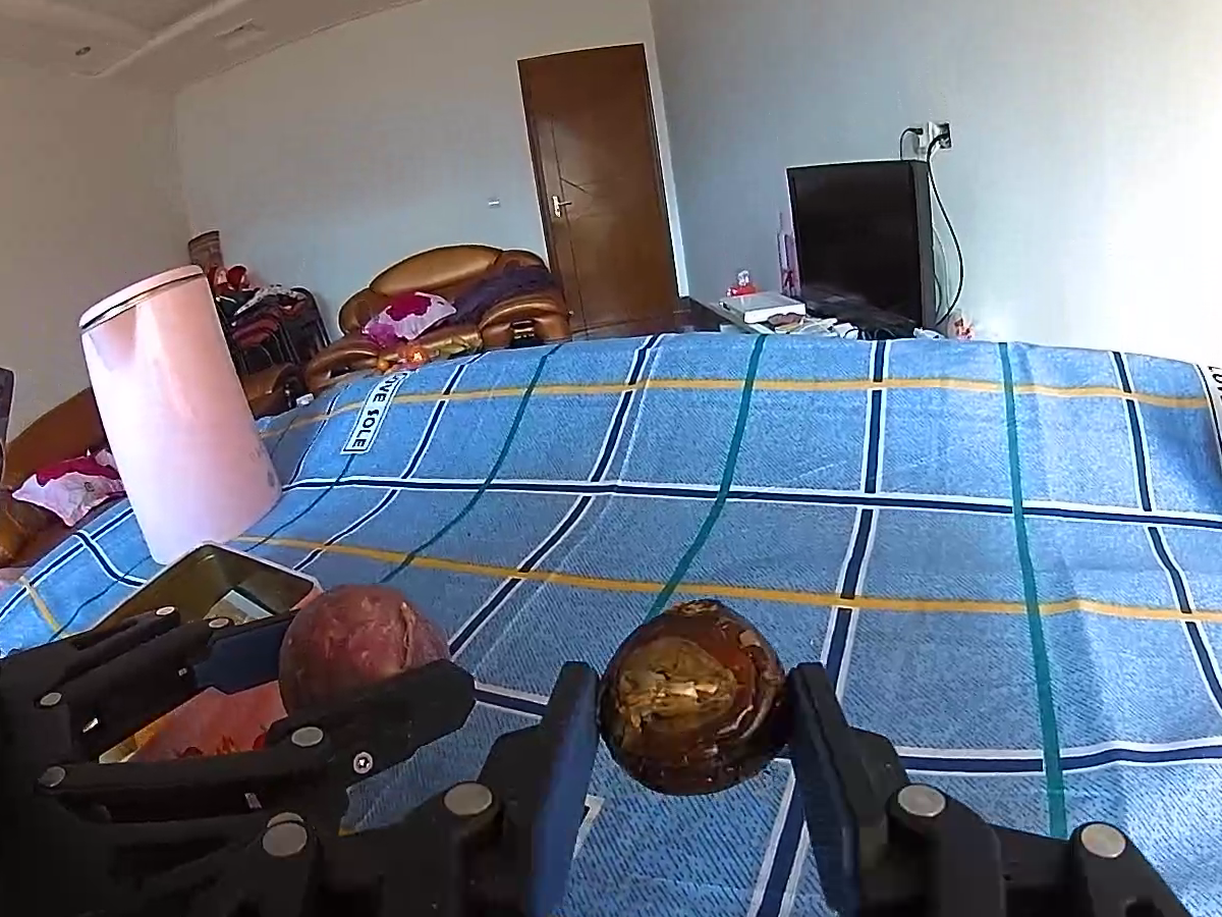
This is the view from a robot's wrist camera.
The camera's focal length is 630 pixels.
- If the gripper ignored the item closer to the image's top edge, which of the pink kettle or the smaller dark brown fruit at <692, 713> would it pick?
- the smaller dark brown fruit
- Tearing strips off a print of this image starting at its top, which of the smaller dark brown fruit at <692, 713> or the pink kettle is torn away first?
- the pink kettle
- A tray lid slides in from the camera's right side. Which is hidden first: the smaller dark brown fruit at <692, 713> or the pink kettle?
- the smaller dark brown fruit
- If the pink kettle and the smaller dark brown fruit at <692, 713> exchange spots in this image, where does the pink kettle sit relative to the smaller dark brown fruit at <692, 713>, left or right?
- right
